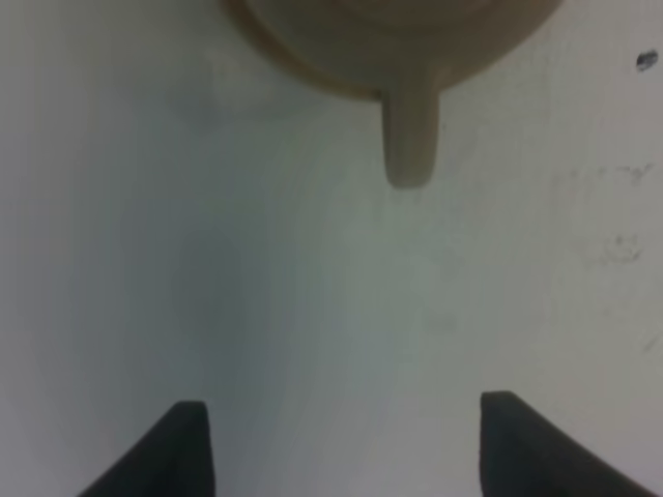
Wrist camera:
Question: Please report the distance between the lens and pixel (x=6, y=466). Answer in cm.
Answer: 25.4

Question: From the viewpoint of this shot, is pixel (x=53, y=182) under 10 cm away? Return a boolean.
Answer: false

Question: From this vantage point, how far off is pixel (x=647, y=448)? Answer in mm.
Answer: 261

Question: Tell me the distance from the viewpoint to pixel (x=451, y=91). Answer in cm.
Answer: 20.0

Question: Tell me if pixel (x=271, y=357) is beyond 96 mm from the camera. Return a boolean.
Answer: true

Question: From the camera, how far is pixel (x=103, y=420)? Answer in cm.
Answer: 24.6

